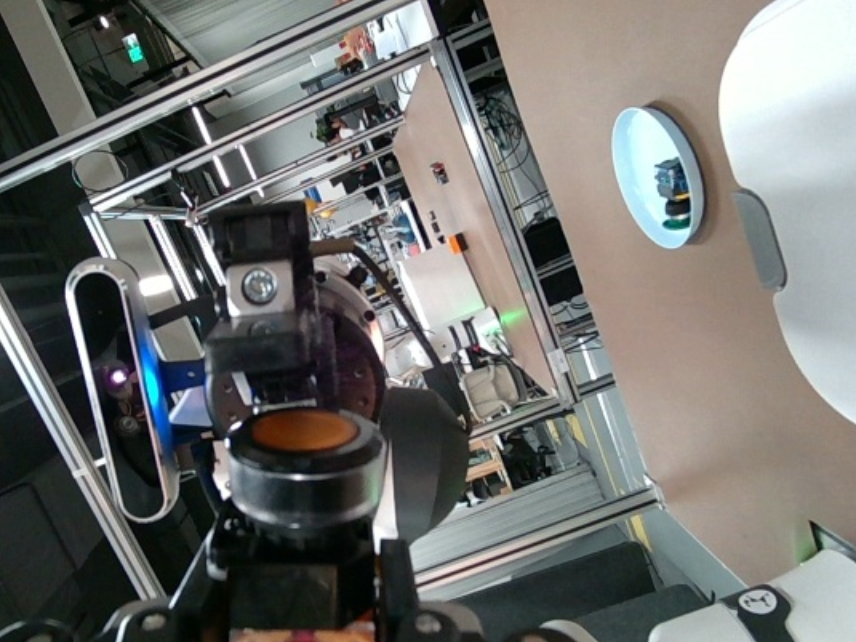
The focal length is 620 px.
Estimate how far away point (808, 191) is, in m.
0.317
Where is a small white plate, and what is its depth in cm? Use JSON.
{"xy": [647, 138], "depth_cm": 74.5}
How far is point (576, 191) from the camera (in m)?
1.109
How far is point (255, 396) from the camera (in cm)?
19.1
